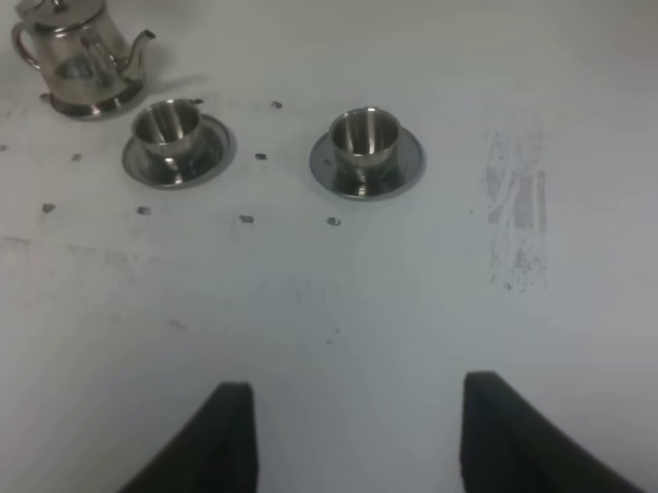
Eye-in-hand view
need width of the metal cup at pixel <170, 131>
5.4 cm
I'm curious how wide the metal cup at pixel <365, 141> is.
5.4 cm
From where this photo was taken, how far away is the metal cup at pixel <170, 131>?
53.8 cm
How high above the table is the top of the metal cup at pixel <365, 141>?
4.1 cm
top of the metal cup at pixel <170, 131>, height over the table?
4.1 cm
